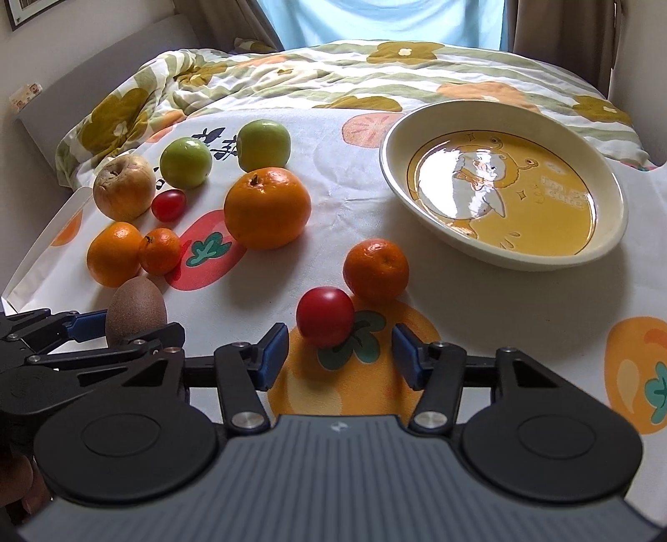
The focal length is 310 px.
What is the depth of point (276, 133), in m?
0.252
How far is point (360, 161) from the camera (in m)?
0.268
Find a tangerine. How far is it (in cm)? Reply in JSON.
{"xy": [267, 206], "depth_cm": 19.0}
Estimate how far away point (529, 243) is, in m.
0.179
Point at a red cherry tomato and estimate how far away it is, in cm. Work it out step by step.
Position in the image: (325, 311)
Edges: (325, 287), (325, 347)
Size in pixels = 347 - 287 = 60 px
True size: about 3.2 cm
Depth = focal length * true size / size in pixels = 310 * 3.2 / 60 = 16.5 cm
